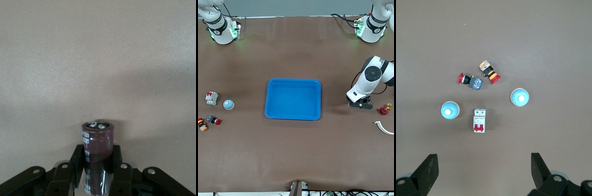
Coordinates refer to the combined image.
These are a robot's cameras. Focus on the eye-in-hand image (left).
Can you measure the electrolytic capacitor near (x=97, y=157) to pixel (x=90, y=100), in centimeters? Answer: 5.7 cm
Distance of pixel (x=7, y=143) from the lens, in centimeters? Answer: 18.6 cm
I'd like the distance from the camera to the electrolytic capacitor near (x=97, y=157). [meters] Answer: 0.135 m
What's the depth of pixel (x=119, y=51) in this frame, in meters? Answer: 0.156 m
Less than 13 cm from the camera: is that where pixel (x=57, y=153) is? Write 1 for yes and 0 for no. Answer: 0
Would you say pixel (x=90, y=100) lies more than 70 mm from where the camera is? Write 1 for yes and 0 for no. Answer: 1
